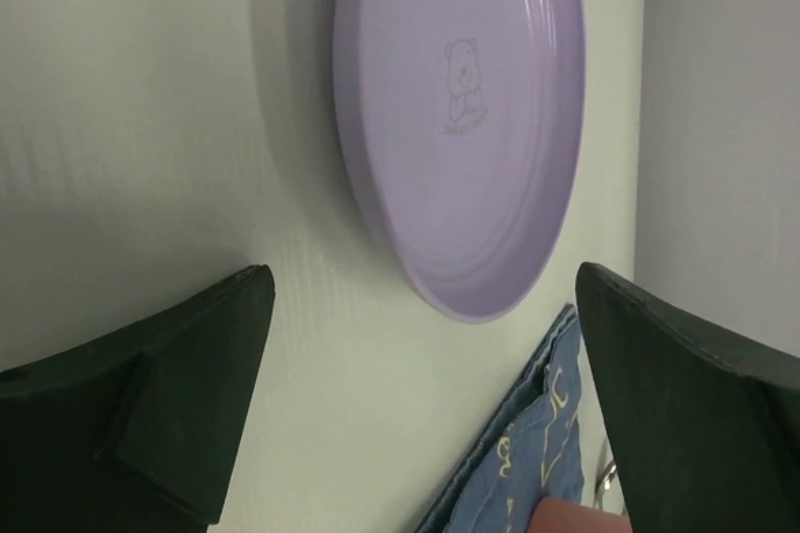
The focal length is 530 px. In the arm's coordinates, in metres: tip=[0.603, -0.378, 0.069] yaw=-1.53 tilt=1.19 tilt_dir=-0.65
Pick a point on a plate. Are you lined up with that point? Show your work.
Plate: at (459, 48)
Where the gripper would land, going straight down: (333, 264)
Error right in the picture ≈ 0.075 m
Error up in the picture ≈ 0.080 m
Picture right, in the arm's axes = (cos(yaw), sin(yaw)) = (cos(-1.53), sin(-1.53)) = (0.041, -0.999)
Picture up, in the arm's axes = (-sin(yaw), cos(yaw)) = (0.999, 0.041)
Move = error right × picture right + error up × picture up = 0.075 × (0.041, -0.999) + 0.080 × (0.999, 0.041) = (0.083, -0.072) m
Target = tip + move = (0.603, -0.378) + (0.083, -0.072) = (0.686, -0.450) m
Length of the move = √(0.083² + (-0.072)²) = 0.110 m
Lined up (within 0.02 m)? 0.110 ≥ 0.02, so no
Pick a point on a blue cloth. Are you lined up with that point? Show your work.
Blue cloth: at (524, 458)
Where the gripper would land, going straight down: (333, 264)
Error right in the picture ≈ 0.160 m
Error up in the picture ≈ -0.140 m
Picture right, in the arm's axes = (cos(yaw), sin(yaw)) = (cos(-1.53), sin(-1.53)) = (0.041, -0.999)
Picture up, in the arm's axes = (-sin(yaw), cos(yaw)) = (0.999, 0.041)
Move = error right × picture right + error up × picture up = 0.160 × (0.041, -0.999) + (-0.140) × (0.999, 0.041) = (-0.133, -0.166) m
Target = tip + move = (0.603, -0.378) + (-0.133, -0.166) = (0.470, -0.544) m
Length of the move = √((-0.133)² + (-0.166)²) = 0.213 m
Lined up (within 0.02 m)? 0.213 ≥ 0.02, so no
